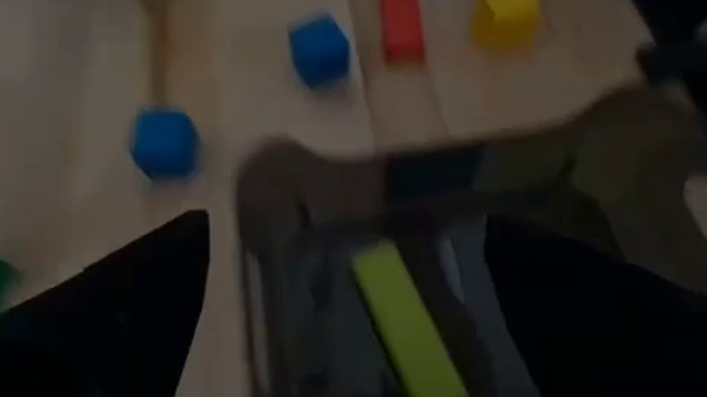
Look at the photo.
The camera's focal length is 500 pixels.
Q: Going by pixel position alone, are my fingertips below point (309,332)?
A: no
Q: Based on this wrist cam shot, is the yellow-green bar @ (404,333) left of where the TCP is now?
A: no
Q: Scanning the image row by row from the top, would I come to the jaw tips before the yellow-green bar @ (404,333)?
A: yes
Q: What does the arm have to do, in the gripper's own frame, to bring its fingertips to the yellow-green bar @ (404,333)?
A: right by 34 millimeters, then down by 99 millimeters, then forward by 88 millimeters
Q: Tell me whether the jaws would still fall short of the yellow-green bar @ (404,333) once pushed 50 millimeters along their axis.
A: yes
